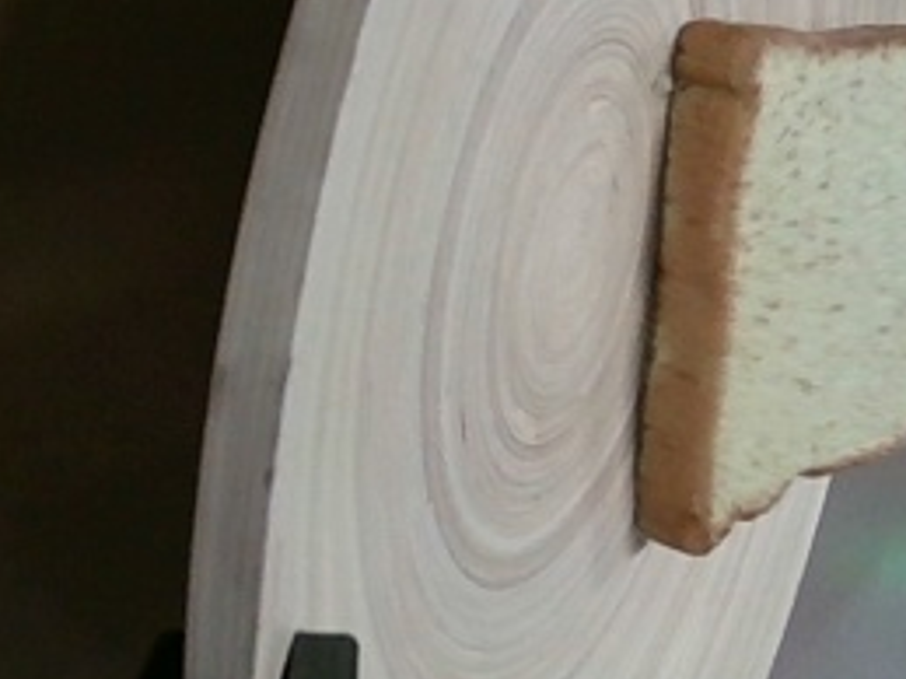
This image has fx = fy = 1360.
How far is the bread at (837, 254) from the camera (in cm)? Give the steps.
True size ≈ 9.7 cm
Edges: (818, 471), (857, 28)
Size in pixels = sqrt((857 - 818)^2 + (471 - 28)^2) = 445 px
Depth = focal length * true size / size in pixels = 1360 * 9.7 / 445 = 29.6 cm
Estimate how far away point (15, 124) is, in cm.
16.6
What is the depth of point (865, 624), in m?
0.592
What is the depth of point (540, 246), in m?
0.230
